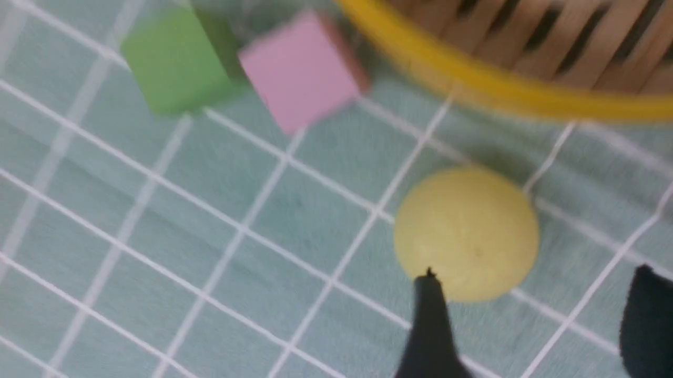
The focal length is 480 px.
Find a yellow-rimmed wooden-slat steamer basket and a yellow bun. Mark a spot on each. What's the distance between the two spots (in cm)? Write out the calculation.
Yellow-rimmed wooden-slat steamer basket: pixel (559, 59), depth ~ 17.5 cm
Yellow bun: pixel (466, 222), depth ~ 17.6 cm
Gap in the image plane ~ 6.9 cm
Depth gap = 17.6 - 17.5 = 0.1 cm
Total distance = sqrt(gap in the image plane**2 + depth gap**2) = sqrt(6.9**2 + 0.1**2) = 6.9 cm
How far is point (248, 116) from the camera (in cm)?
22.0
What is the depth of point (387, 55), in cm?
20.8
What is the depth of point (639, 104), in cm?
14.1
